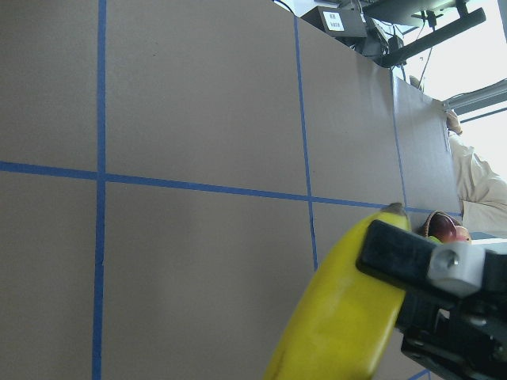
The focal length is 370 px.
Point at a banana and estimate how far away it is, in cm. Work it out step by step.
Position in the image: (338, 330)
Edge pixels: (310, 282), (395, 320)
Span in pixels = sqrt((395 - 310)^2 + (320 - 282)^2) = 93 px
Physical span: about 4.6 cm
Distance = focal length * physical span / span in pixels = 370 * 4.6 / 93 = 18.3 cm
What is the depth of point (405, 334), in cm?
23.1
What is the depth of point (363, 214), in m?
0.824
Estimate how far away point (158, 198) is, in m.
0.490
